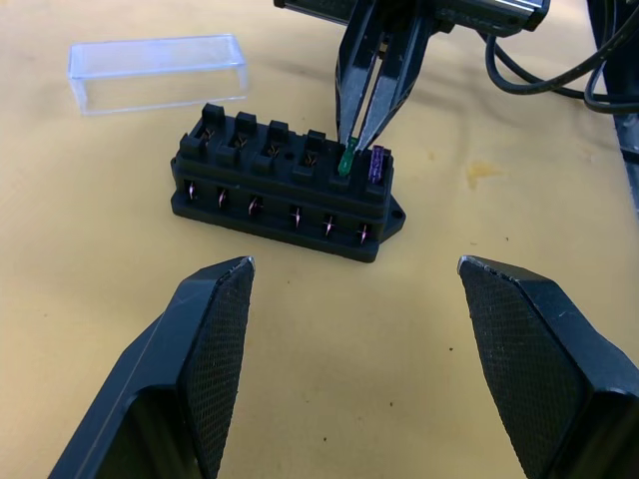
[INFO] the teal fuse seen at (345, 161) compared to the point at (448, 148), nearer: the teal fuse seen at (345, 161)
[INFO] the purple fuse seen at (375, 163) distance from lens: 163 millimetres
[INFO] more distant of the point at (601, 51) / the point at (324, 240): the point at (601, 51)
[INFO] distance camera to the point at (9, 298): 148 millimetres
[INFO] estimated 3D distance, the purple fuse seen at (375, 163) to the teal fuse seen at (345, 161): 12 millimetres
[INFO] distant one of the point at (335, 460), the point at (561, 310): the point at (335, 460)
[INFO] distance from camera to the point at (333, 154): 173 millimetres
